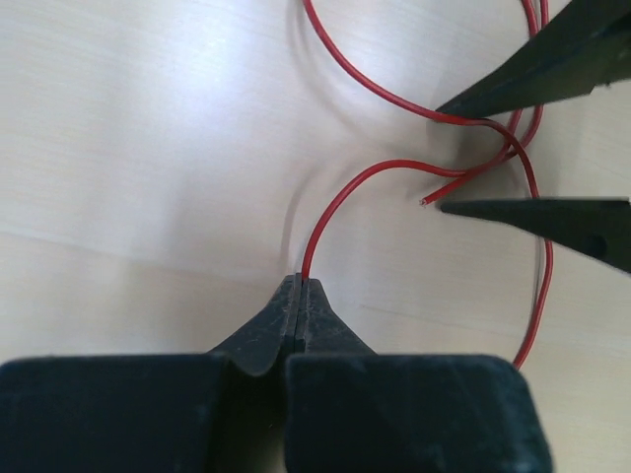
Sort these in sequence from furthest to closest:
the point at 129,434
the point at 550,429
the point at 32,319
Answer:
the point at 550,429 > the point at 32,319 > the point at 129,434

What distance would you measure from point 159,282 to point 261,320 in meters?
0.070

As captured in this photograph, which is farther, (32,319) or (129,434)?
(32,319)

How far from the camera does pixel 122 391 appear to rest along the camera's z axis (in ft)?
0.104

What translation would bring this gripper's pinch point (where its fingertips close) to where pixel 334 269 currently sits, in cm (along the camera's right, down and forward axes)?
(1.3, -0.4, 2.0)

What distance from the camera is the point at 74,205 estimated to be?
13.9 centimetres

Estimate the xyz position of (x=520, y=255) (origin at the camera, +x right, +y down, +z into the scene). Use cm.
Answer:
(10.4, 0.7, 19.7)

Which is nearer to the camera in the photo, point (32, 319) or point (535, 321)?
point (32, 319)

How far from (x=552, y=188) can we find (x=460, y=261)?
0.067 m

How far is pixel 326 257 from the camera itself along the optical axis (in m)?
0.168

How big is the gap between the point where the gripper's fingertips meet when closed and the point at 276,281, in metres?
0.018

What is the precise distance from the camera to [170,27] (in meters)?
0.144

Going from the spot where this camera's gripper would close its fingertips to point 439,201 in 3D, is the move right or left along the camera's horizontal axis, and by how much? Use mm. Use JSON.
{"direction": "right", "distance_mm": 63}

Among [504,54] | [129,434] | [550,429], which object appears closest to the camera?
[129,434]

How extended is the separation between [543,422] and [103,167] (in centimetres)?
24.9

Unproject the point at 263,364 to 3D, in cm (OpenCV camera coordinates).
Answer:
(-1.0, 2.2, 7.0)

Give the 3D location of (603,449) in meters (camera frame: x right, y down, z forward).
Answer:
(0.167, 0.122, 0.224)

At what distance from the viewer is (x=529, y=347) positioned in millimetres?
202

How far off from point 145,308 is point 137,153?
59 millimetres

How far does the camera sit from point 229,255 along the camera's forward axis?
0.513 feet

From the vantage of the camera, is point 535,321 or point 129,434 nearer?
point 129,434

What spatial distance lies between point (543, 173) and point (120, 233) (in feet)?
0.661

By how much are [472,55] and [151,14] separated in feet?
0.464

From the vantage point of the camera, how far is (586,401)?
0.217m

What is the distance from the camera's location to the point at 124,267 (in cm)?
14.6

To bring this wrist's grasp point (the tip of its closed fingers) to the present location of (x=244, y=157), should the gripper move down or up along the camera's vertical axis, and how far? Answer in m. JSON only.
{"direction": "up", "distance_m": 0.050}

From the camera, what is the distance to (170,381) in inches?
1.27
